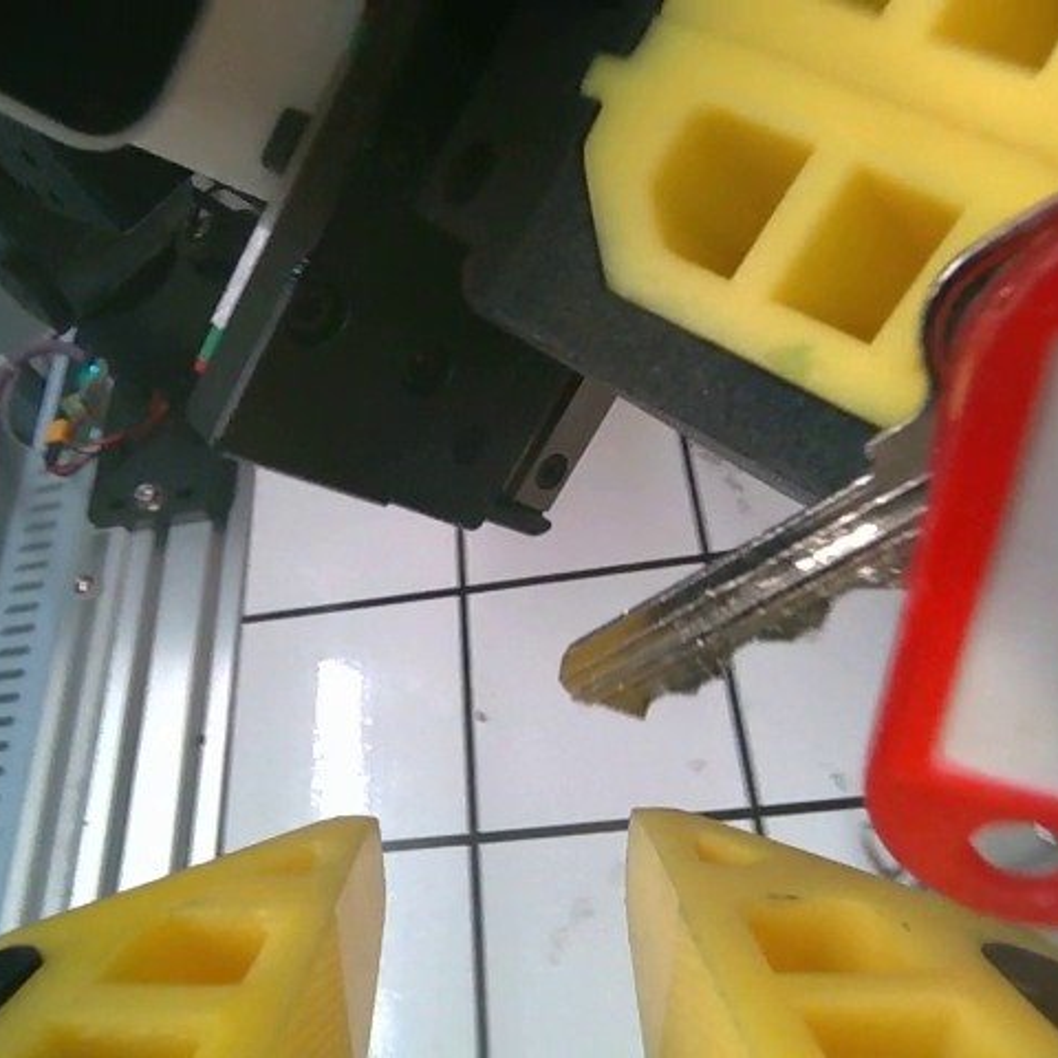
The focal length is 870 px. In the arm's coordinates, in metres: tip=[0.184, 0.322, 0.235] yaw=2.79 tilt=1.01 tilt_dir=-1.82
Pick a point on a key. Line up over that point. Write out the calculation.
Key: at (752, 591)
Where the gripper would land: (619, 988)
Gap right in the image ≈ 0.025 m
Gap up in the image ≈ 0.011 m
Image right, in the arm's axes = (cos(yaw), sin(yaw)) = (cos(2.79), sin(2.79)) = (-0.939, 0.344)
Image up, in the arm's axes = (-sin(yaw), cos(yaw)) = (-0.344, -0.939)
Move = gap right × image right + gap up × image up = 0.025 × (-0.939, 0.344) + 0.011 × (-0.344, -0.939) = (-0.027, -0.002) m
Target = tip + move = (0.184, 0.322) + (-0.027, -0.002) = (0.157, 0.320) m
Length of the move = √((-0.027)² + (-0.002)²) = 0.027 m
Already lined up (within 0.02 m)? 0.027 ≥ 0.02, so no
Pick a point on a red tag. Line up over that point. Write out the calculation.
Red tag: at (1050, 664)
Where the gripper would land: (619, 988)
Gap right in the image ≈ 0.041 m
Gap up in the image ≈ 0.002 m
Image right, in the arm's axes = (cos(yaw), sin(yaw)) = (cos(2.79), sin(2.79)) = (-0.939, 0.344)
Image up, in the arm's axes = (-sin(yaw), cos(yaw)) = (-0.344, -0.939)
Move = gap right × image right + gap up × image up = 0.041 × (-0.939, 0.344) + 0.002 × (-0.344, -0.939) = (-0.039, 0.012) m
Target = tip + move = (0.184, 0.322) + (-0.039, 0.012) = (0.145, 0.334) m
Length of the move = √((-0.039)² + 0.012²) = 0.041 m
Already lined up (within 0.02 m)? 0.041 ≥ 0.02, so no
